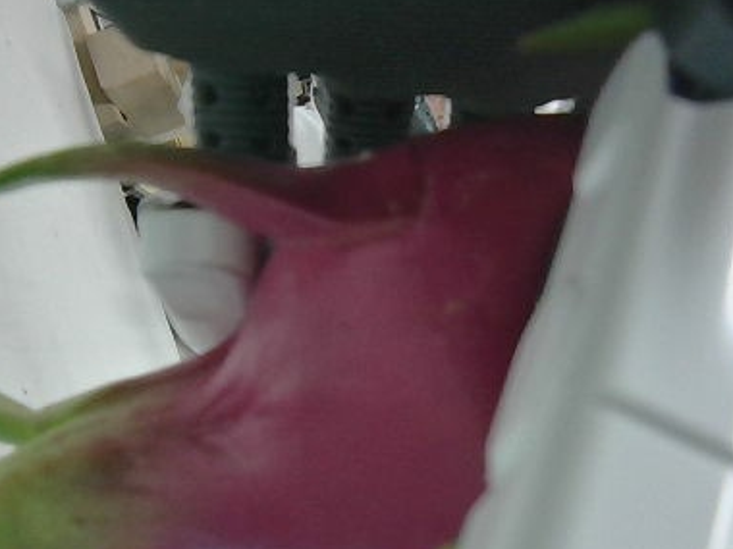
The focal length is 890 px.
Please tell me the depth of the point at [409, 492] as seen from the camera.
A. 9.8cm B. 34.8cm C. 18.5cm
A. 9.8cm
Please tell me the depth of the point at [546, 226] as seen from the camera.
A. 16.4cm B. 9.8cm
B. 9.8cm
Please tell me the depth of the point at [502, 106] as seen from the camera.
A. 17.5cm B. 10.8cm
B. 10.8cm
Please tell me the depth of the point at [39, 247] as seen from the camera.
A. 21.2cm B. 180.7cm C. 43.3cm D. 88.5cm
D. 88.5cm
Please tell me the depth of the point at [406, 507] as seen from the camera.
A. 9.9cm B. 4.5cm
A. 9.9cm
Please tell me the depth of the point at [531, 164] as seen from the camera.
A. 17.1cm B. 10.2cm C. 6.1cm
B. 10.2cm
